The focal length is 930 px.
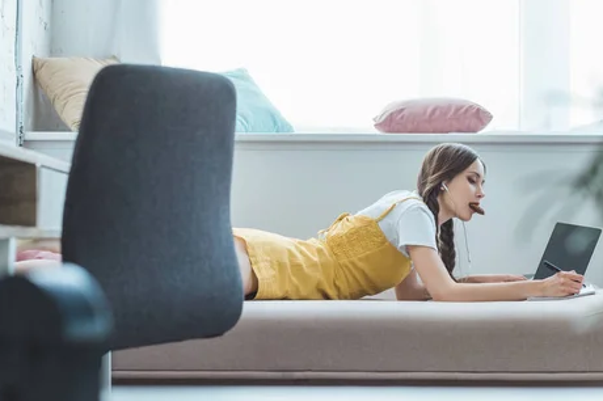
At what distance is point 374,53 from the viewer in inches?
137

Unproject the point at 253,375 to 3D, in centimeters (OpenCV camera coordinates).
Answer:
(-10, 38, 205)

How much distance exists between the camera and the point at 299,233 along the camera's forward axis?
10.1 feet

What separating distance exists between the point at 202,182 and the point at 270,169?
154 cm

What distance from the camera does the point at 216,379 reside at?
2.07 meters

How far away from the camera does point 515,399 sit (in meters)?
0.50

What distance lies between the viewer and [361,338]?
80.7 inches

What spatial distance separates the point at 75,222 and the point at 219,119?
0.30 metres

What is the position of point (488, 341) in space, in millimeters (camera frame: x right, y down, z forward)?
(410, 309, 2049)

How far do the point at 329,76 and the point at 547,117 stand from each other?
31.8 inches

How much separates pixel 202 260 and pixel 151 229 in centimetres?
11

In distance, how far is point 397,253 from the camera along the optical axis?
2566 millimetres

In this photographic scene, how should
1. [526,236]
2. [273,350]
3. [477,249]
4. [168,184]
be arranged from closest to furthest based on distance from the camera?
[526,236]
[168,184]
[273,350]
[477,249]

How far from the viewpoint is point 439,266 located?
2.36 m

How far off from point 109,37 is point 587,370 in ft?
7.26

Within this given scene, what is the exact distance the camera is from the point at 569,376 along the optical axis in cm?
206

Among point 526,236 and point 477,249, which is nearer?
point 526,236

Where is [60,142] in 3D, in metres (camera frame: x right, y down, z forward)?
(-0.82, -0.20, 3.19)

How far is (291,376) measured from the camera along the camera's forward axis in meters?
2.05

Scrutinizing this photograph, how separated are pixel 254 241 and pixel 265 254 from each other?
4 centimetres

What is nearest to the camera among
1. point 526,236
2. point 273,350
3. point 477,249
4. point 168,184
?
point 526,236

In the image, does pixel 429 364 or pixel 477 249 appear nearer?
pixel 429 364
